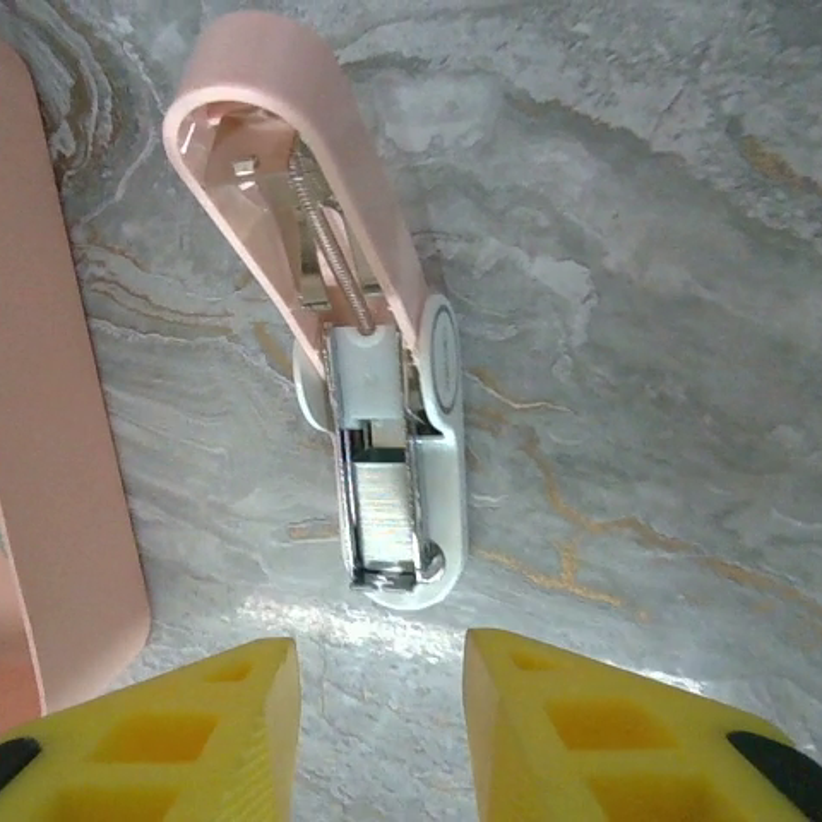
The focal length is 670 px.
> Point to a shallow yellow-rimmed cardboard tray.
I'd need a view that shows the shallow yellow-rimmed cardboard tray, and this one doesn't.
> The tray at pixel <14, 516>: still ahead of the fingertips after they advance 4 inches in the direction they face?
no
